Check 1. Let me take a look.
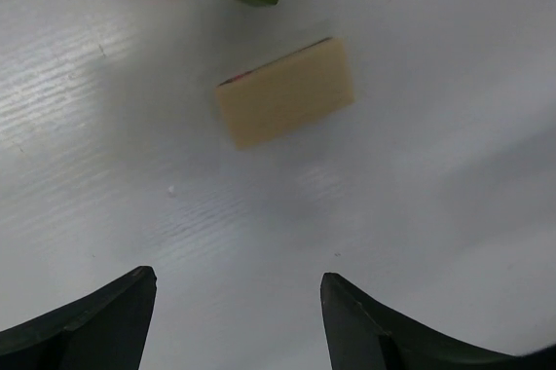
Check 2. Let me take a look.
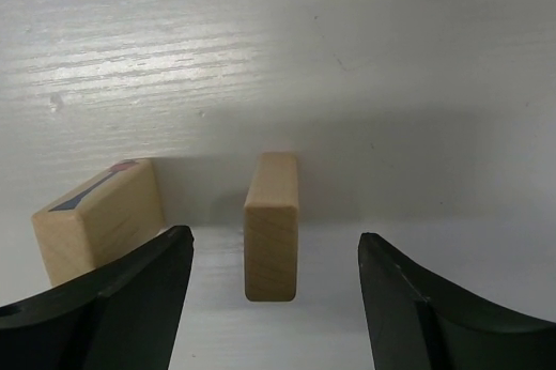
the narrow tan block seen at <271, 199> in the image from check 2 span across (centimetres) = 1.4
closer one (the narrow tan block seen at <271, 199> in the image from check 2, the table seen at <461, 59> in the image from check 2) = narrow tan block
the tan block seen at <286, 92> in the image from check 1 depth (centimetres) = 17.3
